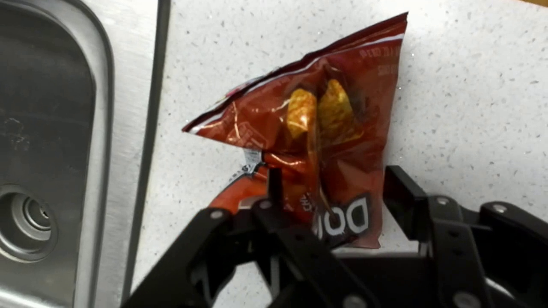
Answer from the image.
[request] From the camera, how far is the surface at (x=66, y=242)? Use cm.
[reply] Estimated at 42.3 centimetres.
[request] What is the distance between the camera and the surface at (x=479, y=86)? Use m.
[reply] 0.193 metres or so.
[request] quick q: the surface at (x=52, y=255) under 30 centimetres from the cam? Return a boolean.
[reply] false
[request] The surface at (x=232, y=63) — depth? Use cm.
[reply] It's about 20.8 centimetres away.
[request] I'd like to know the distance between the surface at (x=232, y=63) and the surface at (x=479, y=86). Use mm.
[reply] I'd say 156 millimetres.
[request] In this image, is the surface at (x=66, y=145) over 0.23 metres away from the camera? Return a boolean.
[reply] true
